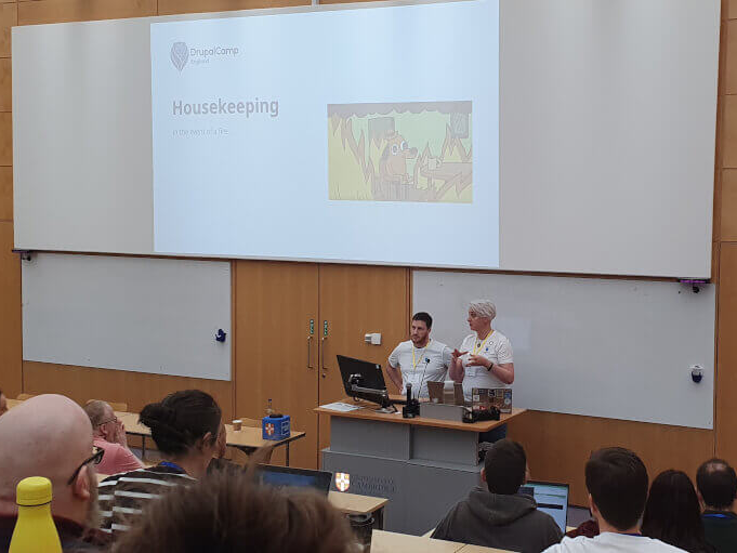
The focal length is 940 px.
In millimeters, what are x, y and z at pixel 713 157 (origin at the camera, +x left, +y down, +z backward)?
(-2491, -859, -6843)

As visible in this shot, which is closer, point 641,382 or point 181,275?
point 641,382

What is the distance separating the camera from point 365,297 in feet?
27.0

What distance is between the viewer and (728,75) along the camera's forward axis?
6.84 metres

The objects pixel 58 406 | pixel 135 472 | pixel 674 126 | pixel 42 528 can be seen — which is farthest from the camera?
pixel 674 126

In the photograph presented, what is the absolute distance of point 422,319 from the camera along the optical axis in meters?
7.41

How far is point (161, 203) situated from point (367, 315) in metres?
2.36

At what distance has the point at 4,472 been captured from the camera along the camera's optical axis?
5.97ft

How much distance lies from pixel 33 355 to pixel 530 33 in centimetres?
613

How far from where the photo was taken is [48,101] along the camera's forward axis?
9.57 m

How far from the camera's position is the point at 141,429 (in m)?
7.29

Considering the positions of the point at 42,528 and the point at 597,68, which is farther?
the point at 597,68

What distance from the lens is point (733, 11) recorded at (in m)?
6.81

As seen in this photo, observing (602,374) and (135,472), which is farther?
(602,374)

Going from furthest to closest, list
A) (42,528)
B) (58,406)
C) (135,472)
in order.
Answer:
(135,472)
(58,406)
(42,528)

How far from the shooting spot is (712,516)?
3.80 m

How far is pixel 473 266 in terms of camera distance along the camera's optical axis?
766 centimetres

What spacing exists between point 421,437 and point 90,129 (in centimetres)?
482

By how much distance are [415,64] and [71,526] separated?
6.46m

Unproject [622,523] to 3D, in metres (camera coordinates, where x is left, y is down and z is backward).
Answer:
(-0.85, 0.82, -3.16)

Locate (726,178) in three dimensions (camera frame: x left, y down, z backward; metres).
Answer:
(-2.60, -0.72, -6.89)

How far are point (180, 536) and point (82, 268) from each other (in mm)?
9263

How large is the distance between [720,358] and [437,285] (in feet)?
7.46
